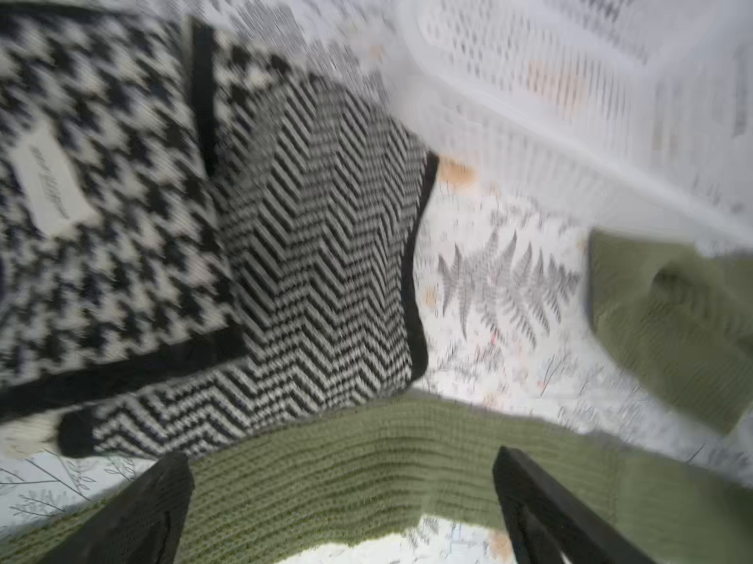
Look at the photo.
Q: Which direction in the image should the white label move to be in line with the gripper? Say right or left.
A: right
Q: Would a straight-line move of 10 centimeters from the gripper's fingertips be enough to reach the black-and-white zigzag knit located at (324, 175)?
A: no
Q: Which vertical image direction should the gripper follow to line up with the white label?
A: up
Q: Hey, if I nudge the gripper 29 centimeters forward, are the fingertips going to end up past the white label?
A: yes
